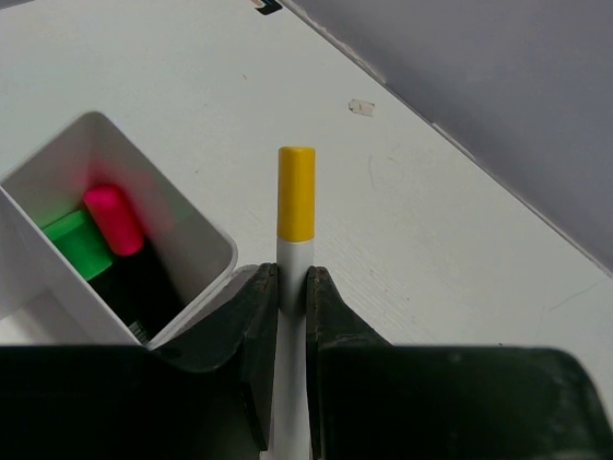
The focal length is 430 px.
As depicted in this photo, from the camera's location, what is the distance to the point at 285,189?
0.13m

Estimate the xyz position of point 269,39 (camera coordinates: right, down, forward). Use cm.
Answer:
(-4.0, -20.4, 45.7)

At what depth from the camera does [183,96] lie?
1.248 feet

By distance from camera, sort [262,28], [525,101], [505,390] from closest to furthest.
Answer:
[505,390], [525,101], [262,28]

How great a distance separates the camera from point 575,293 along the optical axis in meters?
0.41

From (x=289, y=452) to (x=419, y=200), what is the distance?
29.5 cm

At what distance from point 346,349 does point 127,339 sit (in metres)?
0.15

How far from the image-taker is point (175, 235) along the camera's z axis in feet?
0.67

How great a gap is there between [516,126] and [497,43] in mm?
89

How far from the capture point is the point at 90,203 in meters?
0.21

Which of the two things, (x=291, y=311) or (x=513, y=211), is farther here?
(x=513, y=211)

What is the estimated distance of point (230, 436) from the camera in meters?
0.06

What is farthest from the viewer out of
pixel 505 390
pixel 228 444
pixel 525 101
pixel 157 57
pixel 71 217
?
pixel 525 101

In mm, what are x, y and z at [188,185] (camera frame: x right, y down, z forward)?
(-93, -35, 338)

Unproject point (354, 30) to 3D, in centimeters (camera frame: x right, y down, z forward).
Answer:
(5.7, -23.8, 50.7)

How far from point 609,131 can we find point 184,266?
41.0cm

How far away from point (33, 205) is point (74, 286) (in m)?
0.05

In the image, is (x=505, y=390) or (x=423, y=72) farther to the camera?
(x=423, y=72)

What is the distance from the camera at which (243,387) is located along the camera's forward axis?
0.231 feet

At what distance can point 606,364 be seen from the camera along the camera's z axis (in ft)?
1.25

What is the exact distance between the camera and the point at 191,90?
38.8 centimetres

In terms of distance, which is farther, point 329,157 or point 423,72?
point 423,72

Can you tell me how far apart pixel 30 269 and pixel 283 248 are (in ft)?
0.58
